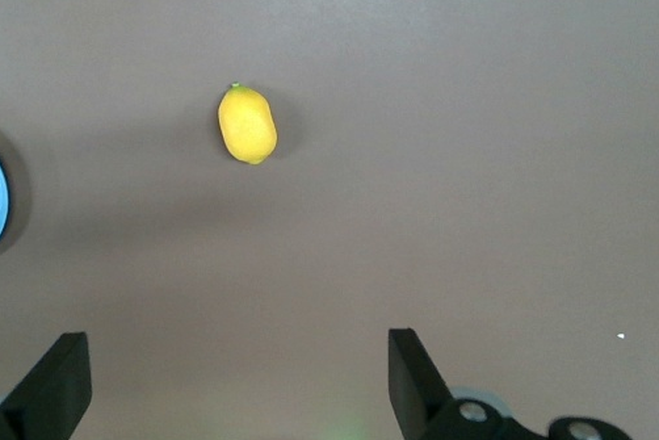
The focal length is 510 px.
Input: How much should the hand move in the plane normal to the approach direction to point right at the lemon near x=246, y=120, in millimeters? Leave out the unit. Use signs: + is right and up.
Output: [-15, 49]
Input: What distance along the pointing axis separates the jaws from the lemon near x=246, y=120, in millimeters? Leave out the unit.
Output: 392
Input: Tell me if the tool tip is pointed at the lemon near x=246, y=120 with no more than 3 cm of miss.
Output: Nope
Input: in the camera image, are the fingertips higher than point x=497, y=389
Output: Yep
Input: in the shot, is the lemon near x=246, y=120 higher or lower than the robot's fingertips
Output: Higher
